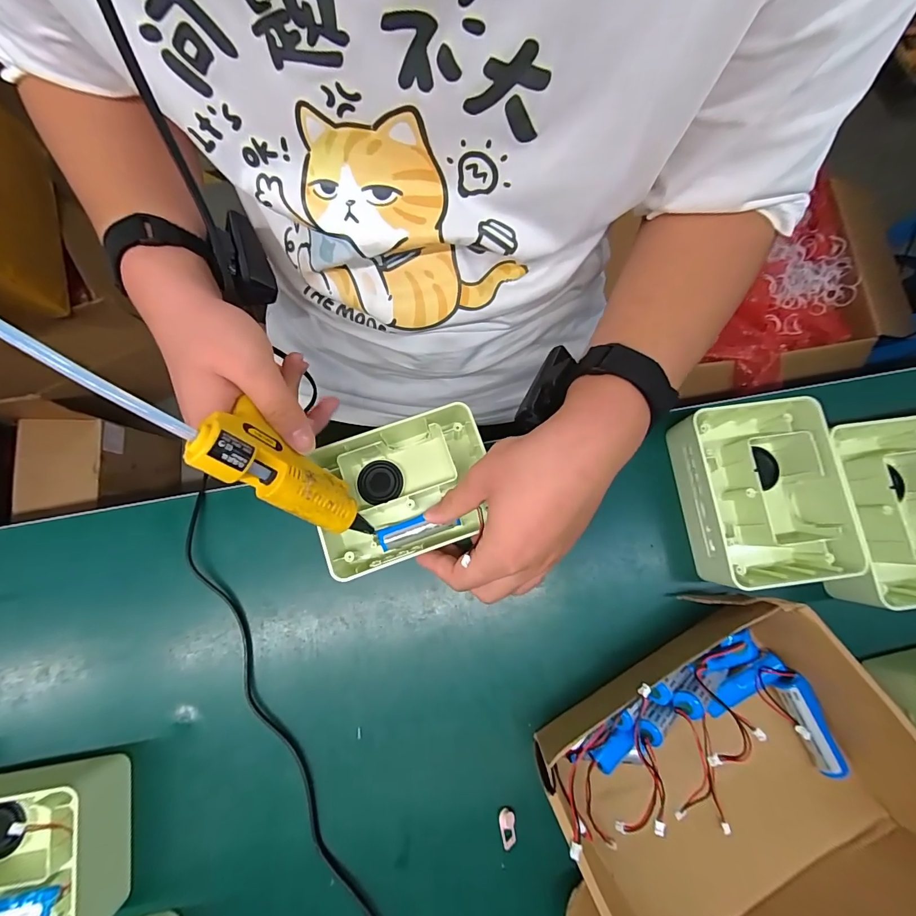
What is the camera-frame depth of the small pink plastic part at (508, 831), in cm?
30.6
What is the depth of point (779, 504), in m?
0.314
